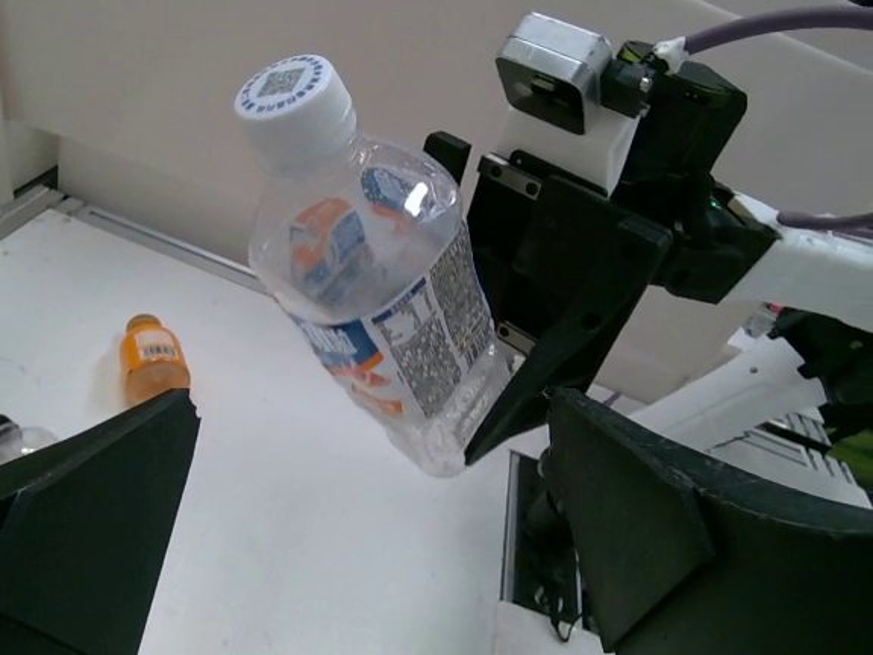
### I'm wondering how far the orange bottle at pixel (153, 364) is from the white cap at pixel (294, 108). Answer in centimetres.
49.9 cm

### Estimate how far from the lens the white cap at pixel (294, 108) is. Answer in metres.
0.149 m

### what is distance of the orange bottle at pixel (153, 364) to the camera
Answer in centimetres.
59.1 cm

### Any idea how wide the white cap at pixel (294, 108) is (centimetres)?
2.8 cm

